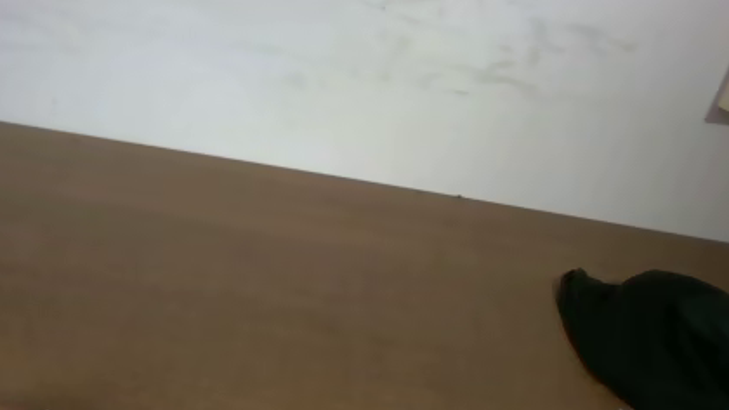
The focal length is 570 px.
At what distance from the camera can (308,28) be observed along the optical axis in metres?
0.565

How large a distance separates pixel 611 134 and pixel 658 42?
0.312 feet

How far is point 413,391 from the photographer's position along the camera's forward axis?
34.7cm

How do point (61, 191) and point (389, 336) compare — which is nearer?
point (389, 336)

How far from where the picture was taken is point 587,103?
1.939ft

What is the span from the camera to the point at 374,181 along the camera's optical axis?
63.4 centimetres

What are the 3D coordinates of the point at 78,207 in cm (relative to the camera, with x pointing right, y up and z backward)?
(-25.0, -0.2, -47.6)

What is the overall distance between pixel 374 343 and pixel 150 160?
341 millimetres

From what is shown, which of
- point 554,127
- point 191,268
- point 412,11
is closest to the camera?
point 191,268

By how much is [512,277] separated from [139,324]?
311 mm

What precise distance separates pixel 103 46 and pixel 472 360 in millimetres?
480

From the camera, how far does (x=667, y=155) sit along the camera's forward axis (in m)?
0.613

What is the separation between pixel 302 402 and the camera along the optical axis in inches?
12.67

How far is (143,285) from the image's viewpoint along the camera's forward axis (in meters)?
0.394

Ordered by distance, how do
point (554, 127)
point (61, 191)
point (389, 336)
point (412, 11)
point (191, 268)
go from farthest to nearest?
point (554, 127) → point (412, 11) → point (61, 191) → point (191, 268) → point (389, 336)

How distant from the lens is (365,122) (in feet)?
1.987

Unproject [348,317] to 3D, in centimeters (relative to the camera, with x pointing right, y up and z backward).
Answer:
(-1.2, -8.1, -40.5)

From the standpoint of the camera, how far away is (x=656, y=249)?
605 mm

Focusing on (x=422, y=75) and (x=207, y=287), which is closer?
(x=207, y=287)

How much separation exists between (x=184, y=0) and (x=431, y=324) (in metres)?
0.394

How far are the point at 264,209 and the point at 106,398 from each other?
0.859 ft

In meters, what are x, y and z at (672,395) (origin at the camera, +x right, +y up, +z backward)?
(0.202, -0.125, -0.377)
